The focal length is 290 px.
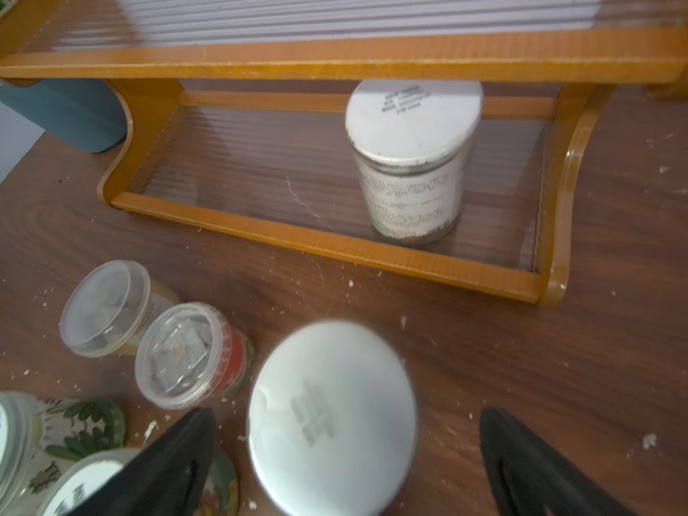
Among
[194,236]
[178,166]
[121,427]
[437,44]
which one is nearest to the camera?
[437,44]

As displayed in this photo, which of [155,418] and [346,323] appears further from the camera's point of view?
[155,418]

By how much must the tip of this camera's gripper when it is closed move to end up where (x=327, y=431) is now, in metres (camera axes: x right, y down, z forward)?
(-0.006, 0.026, 0.043)

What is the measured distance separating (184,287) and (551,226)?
1.148 feet

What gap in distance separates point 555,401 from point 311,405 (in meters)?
0.18

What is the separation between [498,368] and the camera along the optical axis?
222mm

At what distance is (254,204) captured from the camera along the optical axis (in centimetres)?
33.6

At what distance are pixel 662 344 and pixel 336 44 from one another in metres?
0.28

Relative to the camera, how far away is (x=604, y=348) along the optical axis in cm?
21.4

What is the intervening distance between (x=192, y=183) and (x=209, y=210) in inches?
3.04

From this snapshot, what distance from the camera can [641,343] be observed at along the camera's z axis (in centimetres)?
21.0

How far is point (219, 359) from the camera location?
205 mm

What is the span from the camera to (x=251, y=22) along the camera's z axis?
20.2cm

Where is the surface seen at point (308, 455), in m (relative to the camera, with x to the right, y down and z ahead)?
(-0.017, 0.087, 0.135)

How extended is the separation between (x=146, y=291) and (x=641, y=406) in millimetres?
380

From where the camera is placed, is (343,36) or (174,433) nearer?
(174,433)

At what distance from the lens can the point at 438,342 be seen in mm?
238

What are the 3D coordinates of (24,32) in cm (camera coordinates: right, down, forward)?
(-30.5, -20.0, 26.7)

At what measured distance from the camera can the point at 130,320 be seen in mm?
238

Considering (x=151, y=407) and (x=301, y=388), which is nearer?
(x=301, y=388)

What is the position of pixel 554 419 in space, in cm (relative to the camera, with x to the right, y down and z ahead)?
(14.4, 10.3, 20.2)

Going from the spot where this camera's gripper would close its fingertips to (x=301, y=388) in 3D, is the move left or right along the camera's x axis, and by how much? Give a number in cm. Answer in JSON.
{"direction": "left", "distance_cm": 2.0}

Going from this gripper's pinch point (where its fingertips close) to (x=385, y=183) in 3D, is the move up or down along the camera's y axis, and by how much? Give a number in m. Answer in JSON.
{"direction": "up", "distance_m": 0.097}

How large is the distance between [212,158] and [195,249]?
0.13 meters

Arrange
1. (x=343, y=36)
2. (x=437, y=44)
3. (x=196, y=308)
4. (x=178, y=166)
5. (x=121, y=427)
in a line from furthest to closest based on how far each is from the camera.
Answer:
1. (x=178, y=166)
2. (x=121, y=427)
3. (x=196, y=308)
4. (x=343, y=36)
5. (x=437, y=44)

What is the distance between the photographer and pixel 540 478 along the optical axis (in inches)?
2.53

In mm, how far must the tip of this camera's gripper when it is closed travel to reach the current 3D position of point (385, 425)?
49
